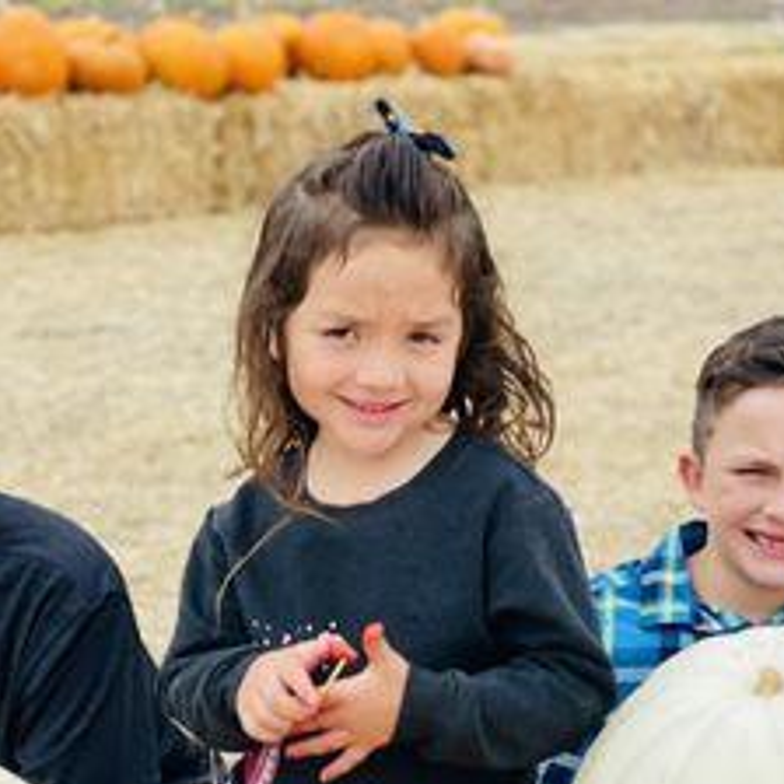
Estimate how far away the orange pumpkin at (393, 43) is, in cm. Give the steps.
Opposite edges: (390, 19), (390, 75)
True size ≈ 33.2 cm
Apparent size = 75 - 19 = 56 px
Focal length ≈ 2310 px
Depth = focal length · true size / apparent size = 2310 · 33.2 / 56 = 1369.5 cm
